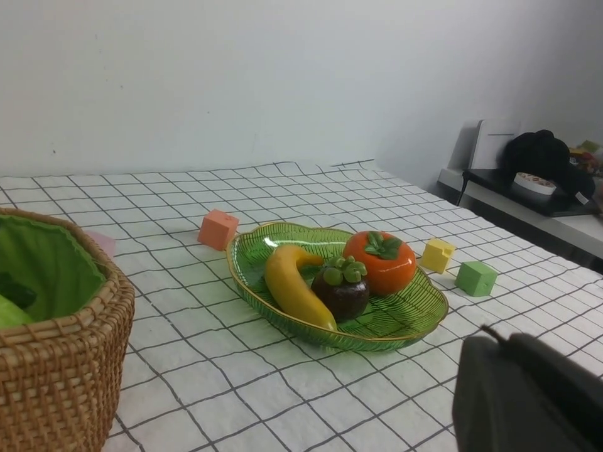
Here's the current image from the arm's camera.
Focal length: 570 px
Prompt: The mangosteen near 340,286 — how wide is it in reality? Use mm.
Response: 60 mm

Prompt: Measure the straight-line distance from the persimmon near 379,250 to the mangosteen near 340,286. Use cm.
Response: 9.8 cm

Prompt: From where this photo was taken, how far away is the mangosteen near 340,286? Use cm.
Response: 58.4 cm

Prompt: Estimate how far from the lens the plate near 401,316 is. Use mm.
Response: 648 mm

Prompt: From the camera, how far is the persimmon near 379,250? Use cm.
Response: 65.8 cm

